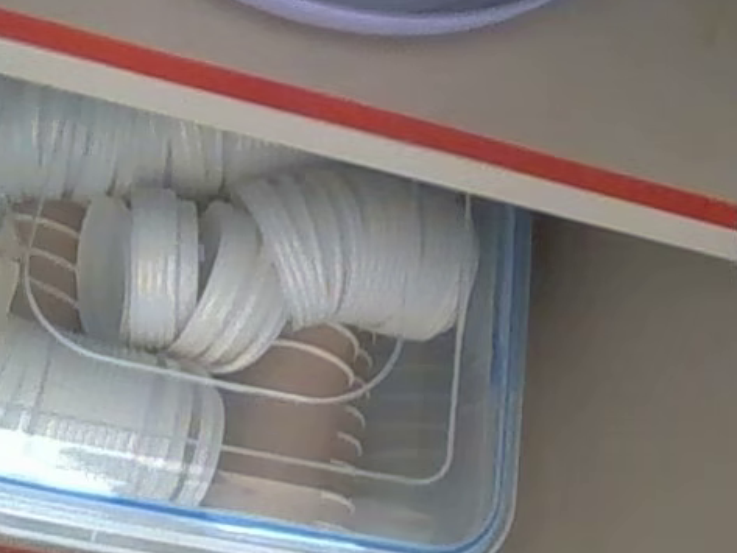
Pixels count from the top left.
(1) Quick one: depth of the spot at column 670, row 380?
Solution: 41.0 centimeters
(2) How far back from the lens is the spot at column 564, row 463?
Solution: 48.1 centimeters
(3) Which of the spot at column 561, row 452 and the spot at column 522, row 122 is the camera farther from?
Solution: the spot at column 561, row 452
(4) Is the spot at column 390, row 419 out past 20 centimeters from the camera?
Solution: yes
(5) What depth would a depth sensor at the camera report for the spot at column 281, row 516?
Solution: 44.1 centimeters
(6) How far is the spot at column 293, row 346 located from the spot at column 561, row 452?
Solution: 14.6 centimeters
(7) In this picture, how far from the camera is the spot at column 293, row 346?
Solution: 52.5 centimeters
(8) How much is the distance from the spot at column 564, row 463 to the spot at column 390, row 419?
Solution: 8.6 centimeters
